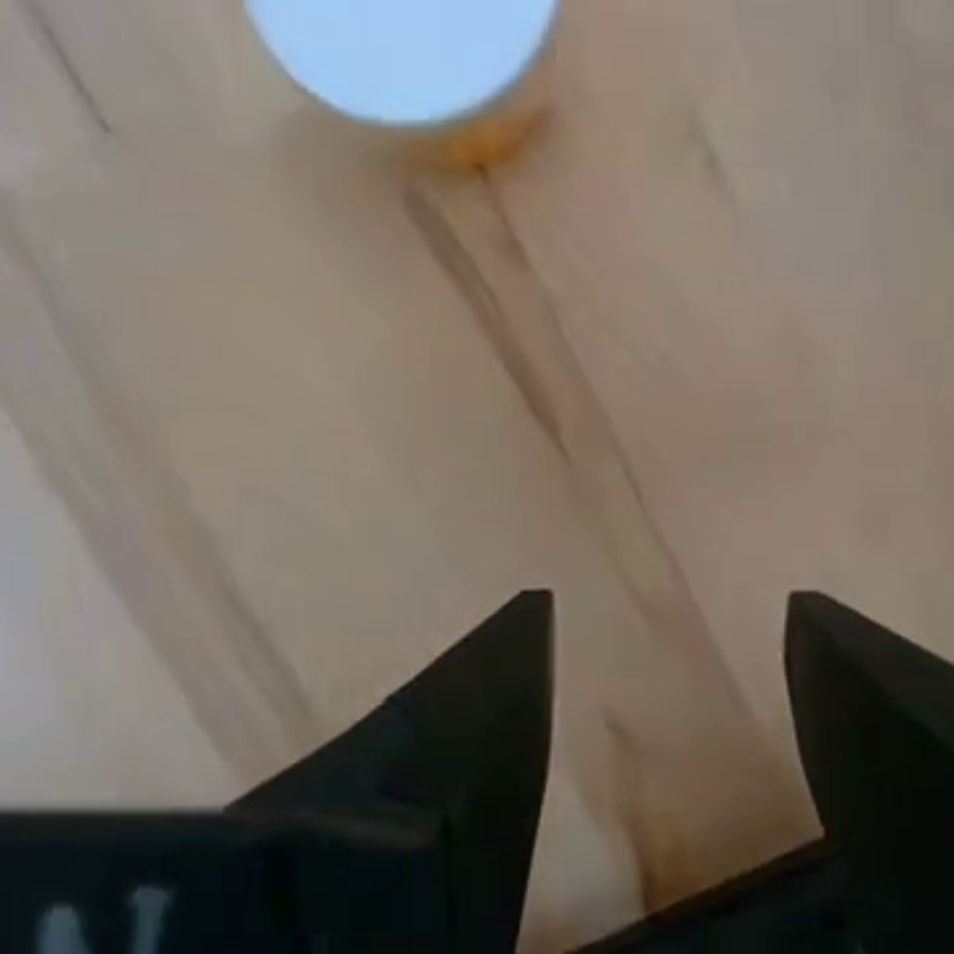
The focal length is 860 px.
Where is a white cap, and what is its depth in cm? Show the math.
Location: (406, 62)
Endpoints: (279, 62), (531, 62)
Span in pixels = 531 - 279 = 252 px
Actual span: about 3.5 cm
Distance = focal length * actual span / span in pixels = 860 * 3.5 / 252 = 11.9 cm
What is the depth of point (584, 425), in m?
0.196
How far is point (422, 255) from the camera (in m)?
0.187
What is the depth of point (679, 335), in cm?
19.3
